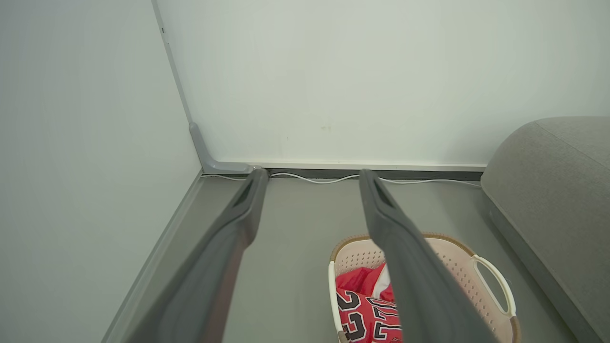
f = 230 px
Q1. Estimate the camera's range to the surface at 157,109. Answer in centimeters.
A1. 50.8 cm

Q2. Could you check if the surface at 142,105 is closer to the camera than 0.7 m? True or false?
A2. True

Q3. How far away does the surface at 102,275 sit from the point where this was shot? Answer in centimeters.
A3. 36.1 cm

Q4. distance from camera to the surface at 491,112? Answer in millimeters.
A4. 650 mm

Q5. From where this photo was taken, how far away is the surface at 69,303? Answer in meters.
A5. 0.301 m

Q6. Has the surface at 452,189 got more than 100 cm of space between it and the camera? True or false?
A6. False

